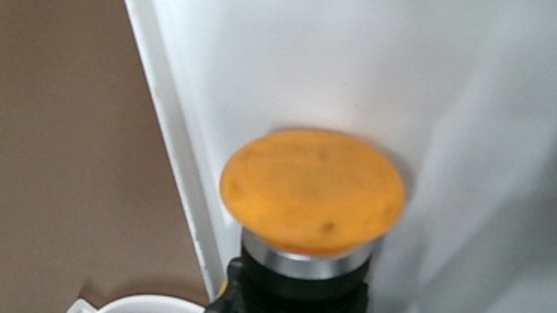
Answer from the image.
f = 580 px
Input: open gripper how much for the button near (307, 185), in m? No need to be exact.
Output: Approx. 0.03 m
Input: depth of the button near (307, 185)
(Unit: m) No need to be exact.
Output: Approx. 0.13 m
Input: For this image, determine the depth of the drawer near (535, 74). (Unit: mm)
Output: Approx. 123 mm
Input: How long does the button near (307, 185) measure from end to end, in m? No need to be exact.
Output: Approx. 0.04 m
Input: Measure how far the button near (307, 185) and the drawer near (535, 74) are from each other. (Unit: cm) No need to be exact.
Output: Approx. 5 cm
